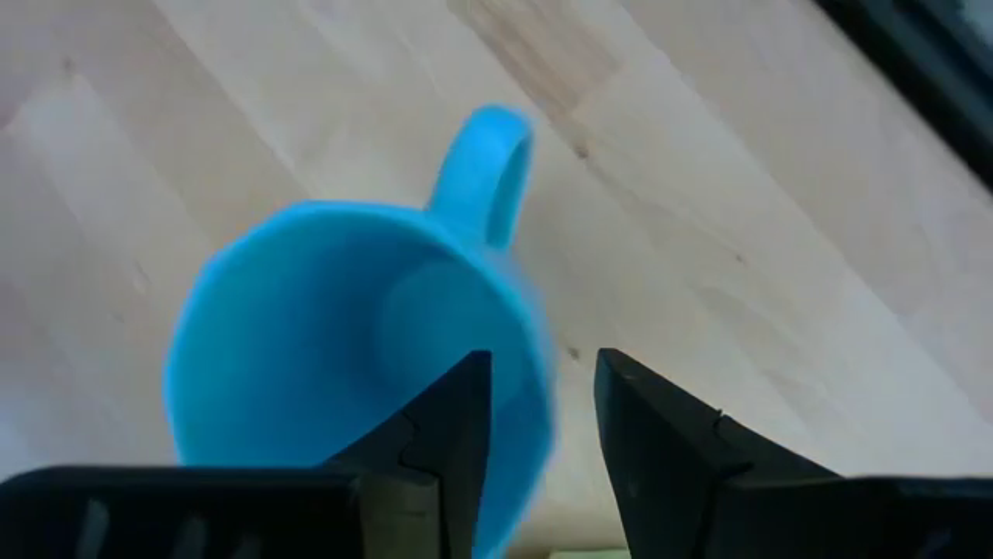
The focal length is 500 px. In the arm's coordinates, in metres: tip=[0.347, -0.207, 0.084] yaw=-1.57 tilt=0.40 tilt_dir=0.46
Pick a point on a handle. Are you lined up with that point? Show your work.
Handle: pixel (477, 196)
Spot straight below the gripper: (570, 336)
Gap right in the picture: about -0.016 m
Gap up in the picture: about 0.040 m
Picture right, in the arm's axes = (cos(yaw), sin(yaw)) = (cos(-1.57), sin(-1.57)) = (0.001, -1.000)
Picture up, in the arm's axes = (-sin(yaw), cos(yaw)) = (1.000, 0.001)
Move = gap right * picture right + gap up * picture up = -0.016 * (0.001, -1.000) + 0.040 * (1.000, 0.001) = (0.040, 0.016) m
Goal = tip + move = (0.347, -0.207) + (0.040, 0.016) = (0.387, -0.191) m
Length of the move = sqrt(0.040^2 + 0.016^2) = 0.043 m
Lined up (within 0.02 m)? 0.043 >= 0.02, so no
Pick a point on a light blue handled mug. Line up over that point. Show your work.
Light blue handled mug: pixel (346, 302)
Spot straight below the gripper: (570, 336)
Gap right in the picture: about -0.071 m
Gap up in the picture: about 0.015 m
Picture right, in the arm's axes = (cos(yaw), sin(yaw)) = (cos(-1.57), sin(-1.57)) = (0.001, -1.000)
Picture up, in the arm's axes = (-sin(yaw), cos(yaw)) = (1.000, 0.001)
Move = gap right * picture right + gap up * picture up = -0.071 * (0.001, -1.000) + 0.015 * (1.000, 0.001) = (0.015, 0.071) m
Goal = tip + move = (0.347, -0.207) + (0.015, 0.071) = (0.362, -0.136) m
Length of the move = sqrt(0.015^2 + 0.071^2) = 0.073 m
Already lined up (within 0.02 m)? 0.073 >= 0.02, so no
